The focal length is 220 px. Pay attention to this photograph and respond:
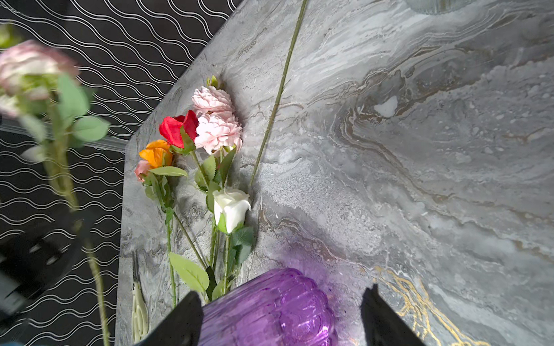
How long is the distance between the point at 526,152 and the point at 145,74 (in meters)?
0.714

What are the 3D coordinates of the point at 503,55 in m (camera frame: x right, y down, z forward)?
(0.168, -0.082, 0.164)

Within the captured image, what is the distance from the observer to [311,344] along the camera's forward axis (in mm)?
195

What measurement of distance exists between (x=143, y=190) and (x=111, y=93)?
10.65 inches

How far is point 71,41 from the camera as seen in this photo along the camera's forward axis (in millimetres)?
494

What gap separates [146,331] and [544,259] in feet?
2.080

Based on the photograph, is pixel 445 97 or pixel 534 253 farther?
pixel 445 97

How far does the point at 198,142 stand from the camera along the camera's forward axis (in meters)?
0.340

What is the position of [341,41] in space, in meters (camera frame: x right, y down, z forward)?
(0.075, -0.143, 0.261)

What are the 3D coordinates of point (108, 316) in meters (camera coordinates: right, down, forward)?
(-0.503, 0.403, 0.674)

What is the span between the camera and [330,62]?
267 millimetres

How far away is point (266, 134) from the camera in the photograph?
1.029 ft

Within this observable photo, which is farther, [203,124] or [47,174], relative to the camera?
[47,174]

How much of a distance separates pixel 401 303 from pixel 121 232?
779 mm

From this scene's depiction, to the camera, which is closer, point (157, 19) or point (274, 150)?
point (274, 150)

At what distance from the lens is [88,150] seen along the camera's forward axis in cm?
77.8

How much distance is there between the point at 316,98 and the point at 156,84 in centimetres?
53.7

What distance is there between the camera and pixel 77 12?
0.444 m

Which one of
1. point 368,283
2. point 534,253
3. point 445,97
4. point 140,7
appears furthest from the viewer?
point 140,7

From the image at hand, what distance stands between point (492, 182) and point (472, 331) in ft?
0.330

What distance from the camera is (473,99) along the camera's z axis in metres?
0.172

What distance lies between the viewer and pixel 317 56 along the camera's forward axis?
0.282m

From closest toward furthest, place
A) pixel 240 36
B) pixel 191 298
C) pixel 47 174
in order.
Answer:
pixel 191 298 < pixel 240 36 < pixel 47 174
